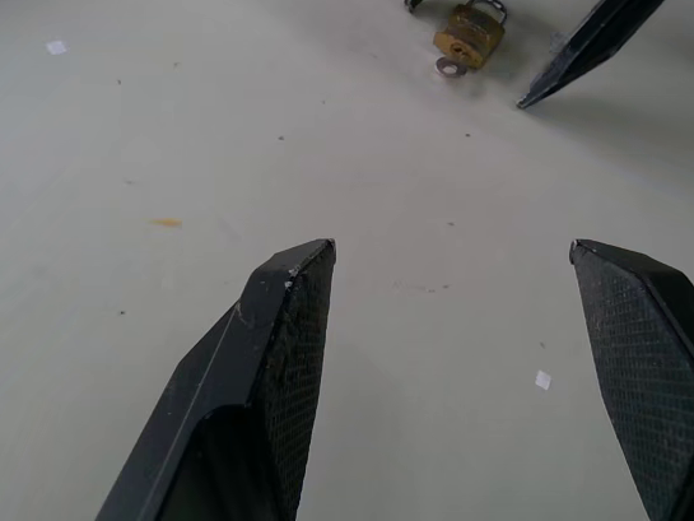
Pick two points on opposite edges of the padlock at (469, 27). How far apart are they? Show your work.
Physical size ≈ 2.4 cm
Endpoints: (451, 14), (496, 46)
Size in the image = √((496 - 451)² + (46 - 14)²) = 55 px
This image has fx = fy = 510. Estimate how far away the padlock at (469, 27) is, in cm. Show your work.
Distance from the camera = focal length · physical size / size in the image = 510 · 2.4 / 55 = 22.3 cm
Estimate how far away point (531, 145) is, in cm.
20.5
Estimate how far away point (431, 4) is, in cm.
23.5
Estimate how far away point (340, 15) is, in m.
0.22
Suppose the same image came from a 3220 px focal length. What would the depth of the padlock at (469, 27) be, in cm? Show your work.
Distance from the camera = focal length · physical size / size in the image = 3220 · 2.4 / 55 = 140.5 cm
